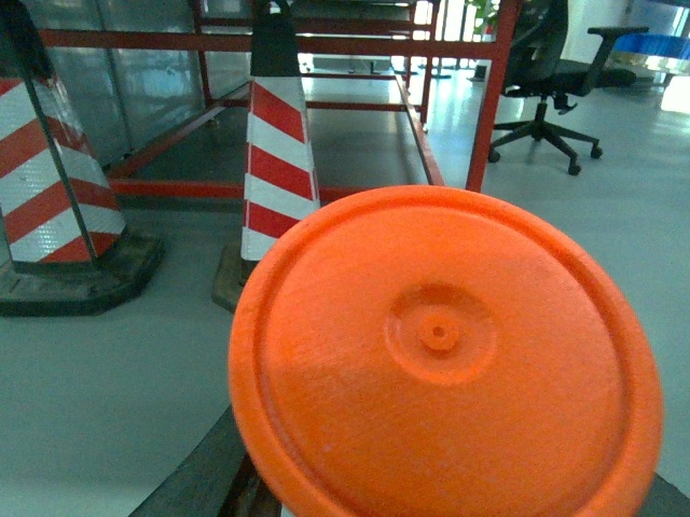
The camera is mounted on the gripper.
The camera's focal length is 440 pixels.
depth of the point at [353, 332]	66 millimeters.
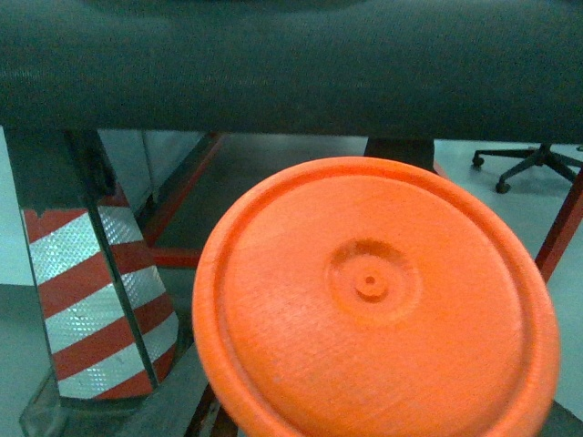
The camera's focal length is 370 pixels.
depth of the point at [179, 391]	67 millimeters.
